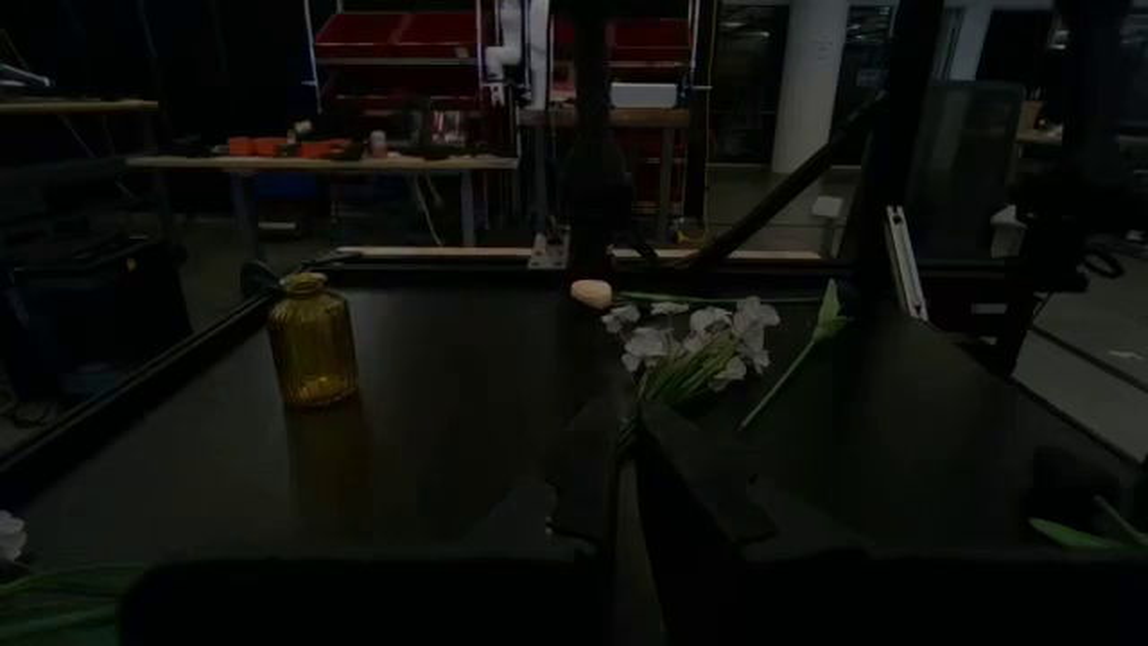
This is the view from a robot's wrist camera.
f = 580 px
straight-line distance the green stem near x=811, y=343 to the amber vase near x=309, y=322 = 0.446m
the amber vase size along longest axis = 0.104m
distant one of the amber vase, the green stem near x=811, y=343 = The green stem
